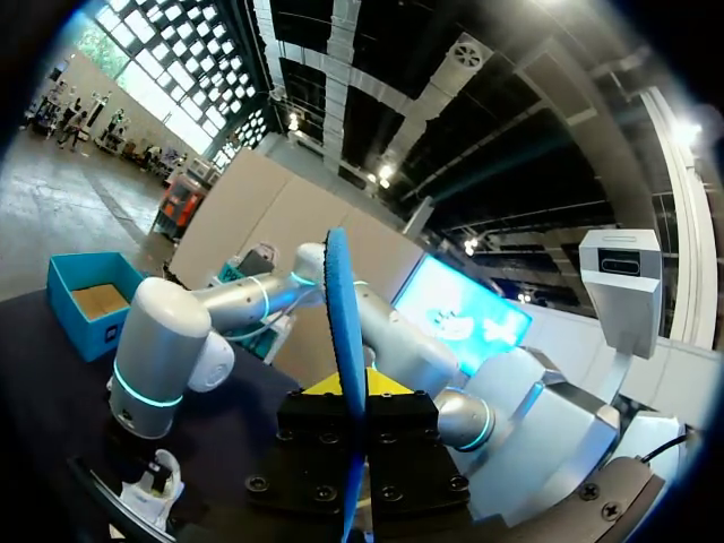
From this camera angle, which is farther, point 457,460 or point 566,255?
point 566,255

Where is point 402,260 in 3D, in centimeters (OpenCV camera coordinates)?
(38.6, -15.2, 218.6)

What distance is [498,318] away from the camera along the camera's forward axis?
1.589m

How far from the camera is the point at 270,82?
515.0 cm

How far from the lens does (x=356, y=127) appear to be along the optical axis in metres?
5.693

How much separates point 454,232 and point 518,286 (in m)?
3.032

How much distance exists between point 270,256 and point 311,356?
1018 mm

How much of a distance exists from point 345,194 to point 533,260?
6533 millimetres

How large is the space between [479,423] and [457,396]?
8.2 cm

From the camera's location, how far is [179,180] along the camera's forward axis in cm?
309.9

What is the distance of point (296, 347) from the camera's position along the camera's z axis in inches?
85.35

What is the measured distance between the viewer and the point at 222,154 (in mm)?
5939

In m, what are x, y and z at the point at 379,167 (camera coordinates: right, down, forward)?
(0.594, -3.378, 6.850)

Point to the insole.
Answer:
(342, 328)

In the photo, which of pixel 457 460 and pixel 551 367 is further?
pixel 457 460

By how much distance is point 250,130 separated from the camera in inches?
250.52

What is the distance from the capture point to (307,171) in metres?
7.446

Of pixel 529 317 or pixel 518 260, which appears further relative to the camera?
pixel 518 260
